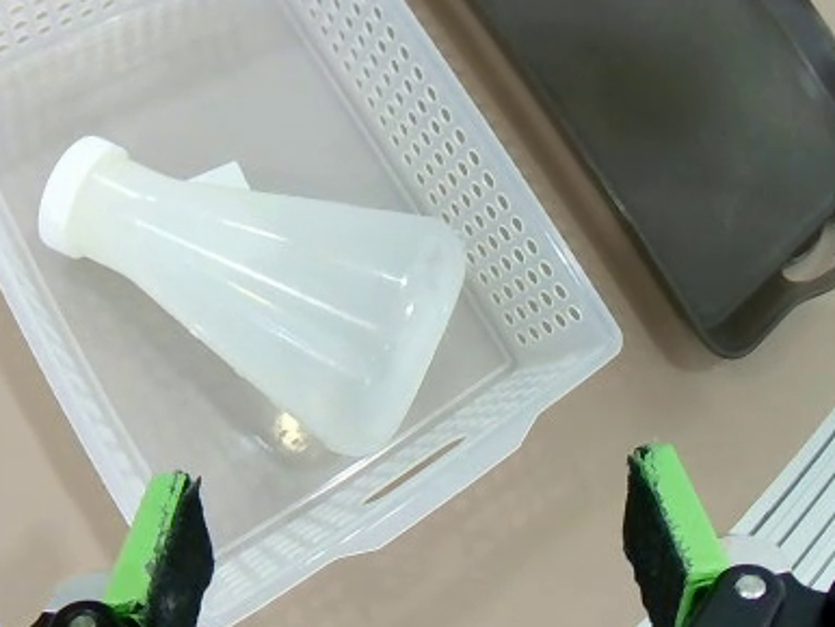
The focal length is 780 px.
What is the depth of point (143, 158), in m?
0.368
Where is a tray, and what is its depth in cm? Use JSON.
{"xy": [693, 76], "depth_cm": 48.7}
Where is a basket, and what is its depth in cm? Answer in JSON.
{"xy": [249, 39], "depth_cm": 40.1}
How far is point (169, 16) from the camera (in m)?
0.391
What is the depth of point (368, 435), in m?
0.292
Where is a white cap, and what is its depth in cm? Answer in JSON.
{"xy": [91, 152], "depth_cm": 30.9}
